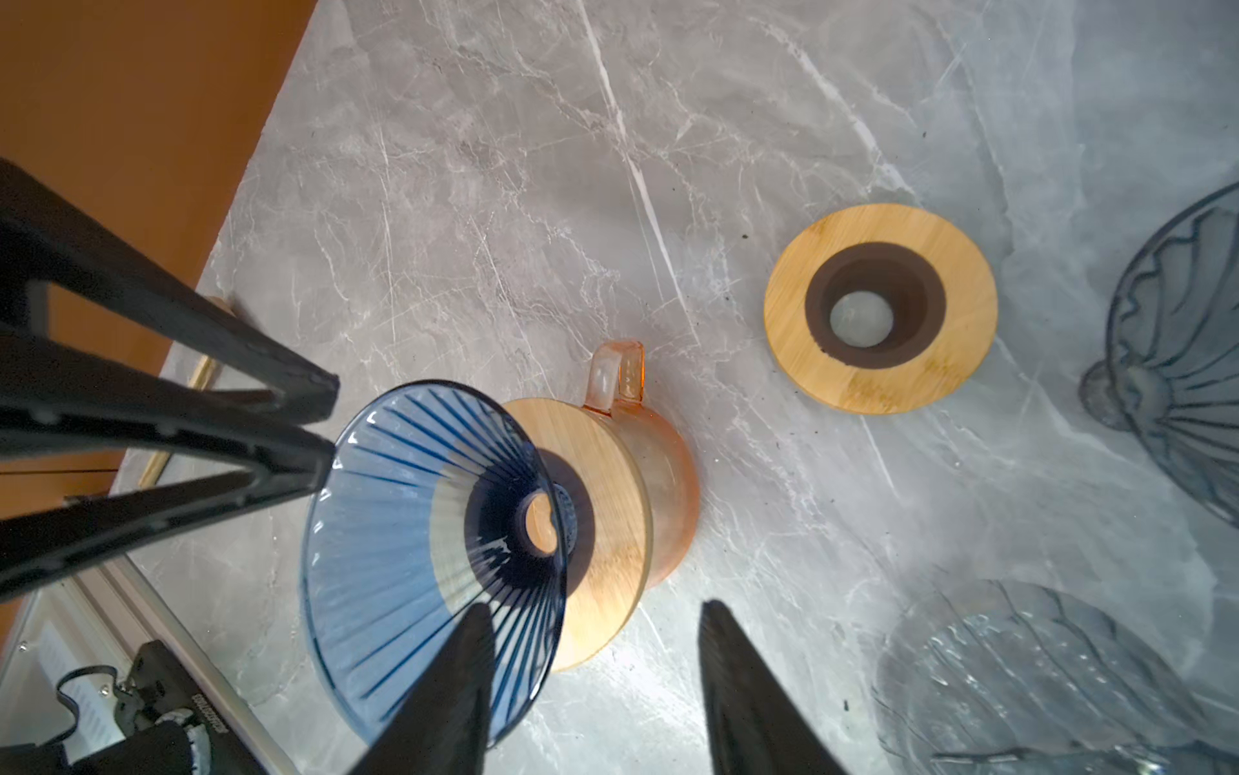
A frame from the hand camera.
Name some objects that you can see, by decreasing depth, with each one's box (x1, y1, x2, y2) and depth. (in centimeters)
1. round wooden dripper stand: [765, 204, 998, 414], 20.4 cm
2. round wooden dripper stand: [504, 398, 653, 670], 15.7 cm

